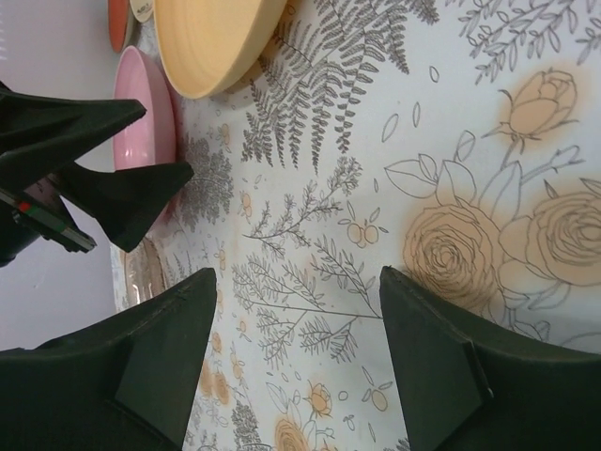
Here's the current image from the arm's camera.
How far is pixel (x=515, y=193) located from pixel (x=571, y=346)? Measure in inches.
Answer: 1.9 inches
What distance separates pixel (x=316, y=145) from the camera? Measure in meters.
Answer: 0.190 meters
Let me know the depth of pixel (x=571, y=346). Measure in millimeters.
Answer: 105 millimeters
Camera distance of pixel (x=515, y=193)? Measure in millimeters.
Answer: 114 millimeters
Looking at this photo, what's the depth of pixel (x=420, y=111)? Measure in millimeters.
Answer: 139 millimeters
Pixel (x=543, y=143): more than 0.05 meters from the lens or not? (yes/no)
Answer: Yes
